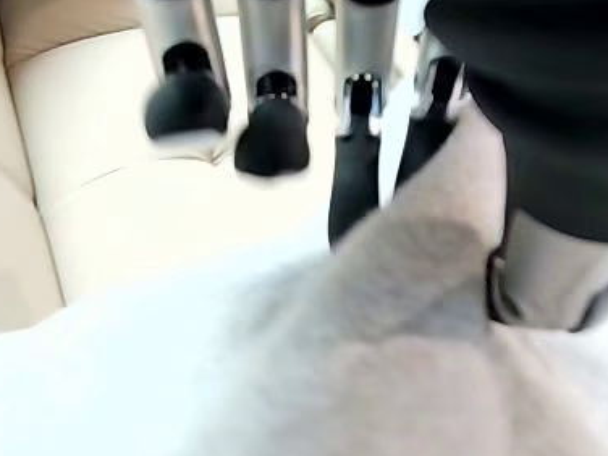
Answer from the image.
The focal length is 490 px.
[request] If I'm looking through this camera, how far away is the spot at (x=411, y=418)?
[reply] 9.0 cm.
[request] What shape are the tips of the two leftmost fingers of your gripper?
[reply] Rounded, blunt ends
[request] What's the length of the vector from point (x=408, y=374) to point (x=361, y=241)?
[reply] 2.8 cm.
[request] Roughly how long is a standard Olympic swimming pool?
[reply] 50 metres
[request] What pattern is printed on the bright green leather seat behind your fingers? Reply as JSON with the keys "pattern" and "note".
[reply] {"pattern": null, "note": "The leather-like seat is cream, not bright green, and it looks plain apart from its seams."}
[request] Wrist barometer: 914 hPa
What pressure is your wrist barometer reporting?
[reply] My wrist barometer is reporting 914 hPa.
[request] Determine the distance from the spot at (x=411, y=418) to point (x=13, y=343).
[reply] 11.7 cm.
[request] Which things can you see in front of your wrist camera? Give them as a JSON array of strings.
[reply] ["robotic fingers with black tips", "soft grey fabric item", "white surface or cloth", "cream leather-like seat"]
